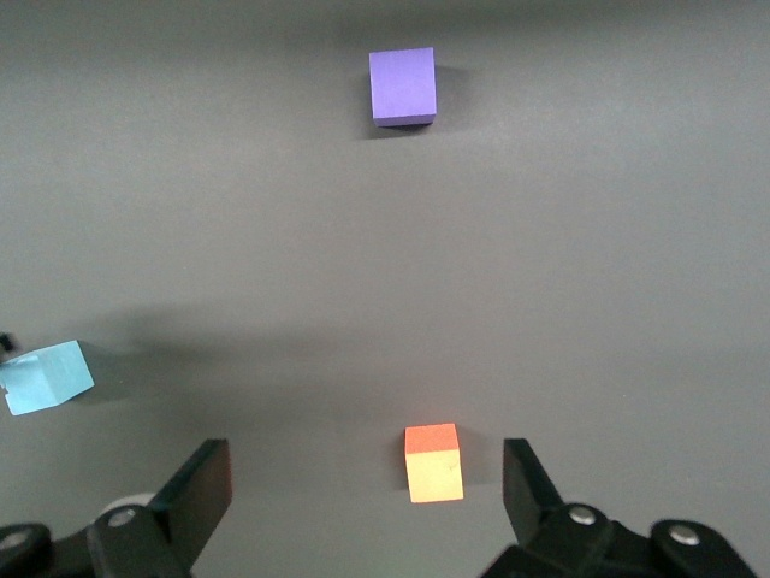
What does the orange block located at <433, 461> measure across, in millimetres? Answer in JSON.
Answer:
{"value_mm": 62}
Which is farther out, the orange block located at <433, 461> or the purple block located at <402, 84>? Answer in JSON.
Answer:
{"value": "orange block"}
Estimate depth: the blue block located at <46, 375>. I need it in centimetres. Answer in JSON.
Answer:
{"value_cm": 52.3}
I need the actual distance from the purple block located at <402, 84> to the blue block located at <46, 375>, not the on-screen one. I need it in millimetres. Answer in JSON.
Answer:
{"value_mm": 503}
